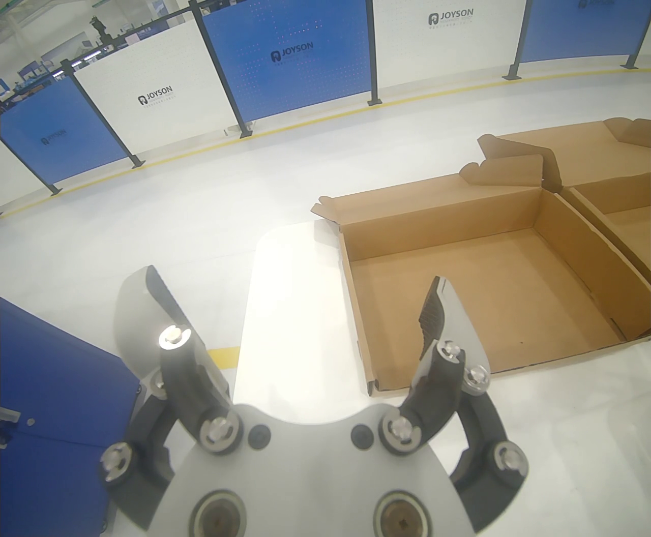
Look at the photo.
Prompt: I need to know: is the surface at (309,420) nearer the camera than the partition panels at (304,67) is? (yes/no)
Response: Yes.

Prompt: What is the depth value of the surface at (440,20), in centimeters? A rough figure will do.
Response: 200cm.

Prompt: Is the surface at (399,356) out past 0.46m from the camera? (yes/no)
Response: No.

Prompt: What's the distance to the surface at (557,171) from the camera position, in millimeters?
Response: 335mm.

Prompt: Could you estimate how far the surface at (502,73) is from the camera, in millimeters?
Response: 2409mm.

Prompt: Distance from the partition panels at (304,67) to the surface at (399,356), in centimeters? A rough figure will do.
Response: 293cm.

